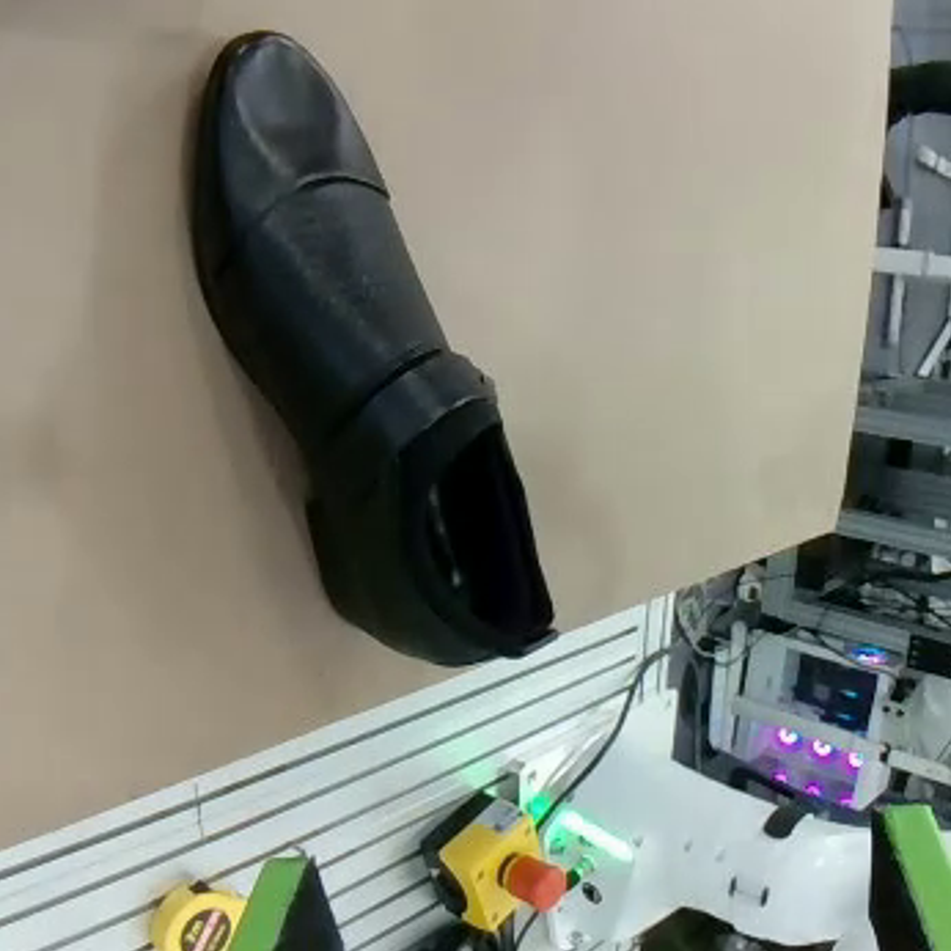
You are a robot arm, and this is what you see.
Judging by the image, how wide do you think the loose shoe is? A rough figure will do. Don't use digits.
Eight centimetres.
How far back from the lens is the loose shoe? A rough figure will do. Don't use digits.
Thirty-five centimetres.
